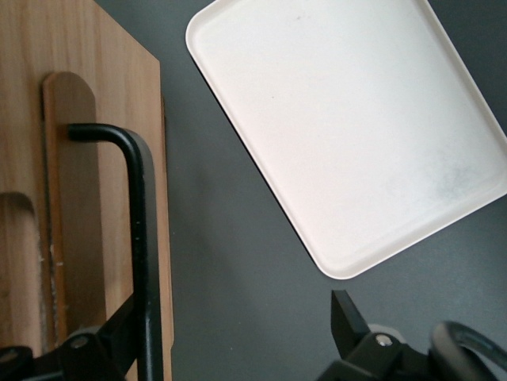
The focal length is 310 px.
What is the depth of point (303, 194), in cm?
38.8
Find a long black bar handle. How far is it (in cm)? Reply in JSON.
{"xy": [142, 238], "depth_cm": 12.3}
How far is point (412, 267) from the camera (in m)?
0.385
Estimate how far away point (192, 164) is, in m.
0.398
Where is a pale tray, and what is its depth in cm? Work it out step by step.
Location: (348, 119)
Edge pixels: (253, 160), (452, 44)
Apparent size = sqrt((452 - 253)**2 + (160 - 44)**2) = 230 px
True size ~ 27.4 cm
Distance from the camera = focal length * true size / apparent size = 310 * 27.4 / 230 = 36.9 cm
